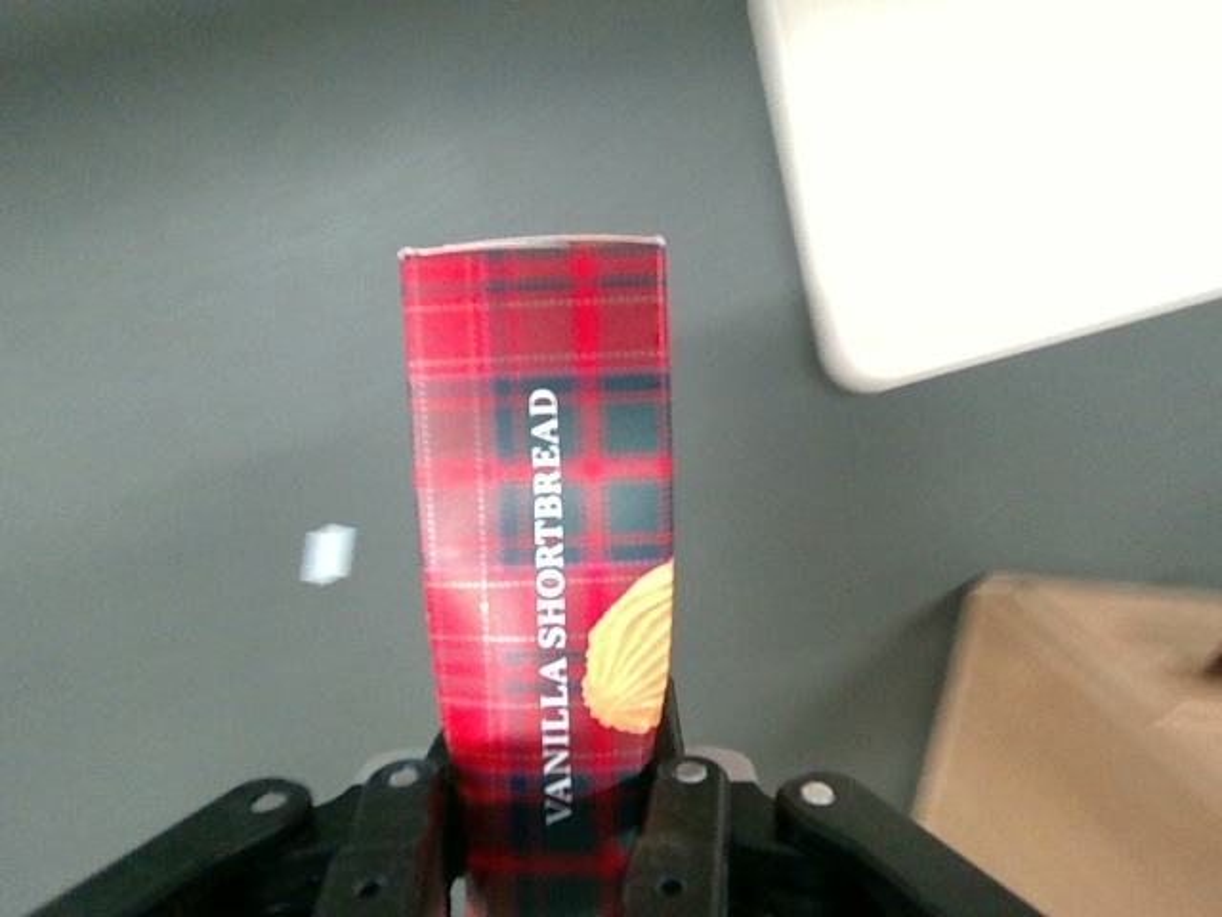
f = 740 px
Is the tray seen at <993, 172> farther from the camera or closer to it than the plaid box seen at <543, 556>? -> farther
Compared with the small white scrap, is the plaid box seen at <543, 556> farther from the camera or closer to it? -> closer
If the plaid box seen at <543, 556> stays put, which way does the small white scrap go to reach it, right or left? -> right
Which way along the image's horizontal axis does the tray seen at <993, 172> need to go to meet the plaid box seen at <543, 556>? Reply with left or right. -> left
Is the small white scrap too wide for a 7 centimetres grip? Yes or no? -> no
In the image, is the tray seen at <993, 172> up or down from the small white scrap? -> up
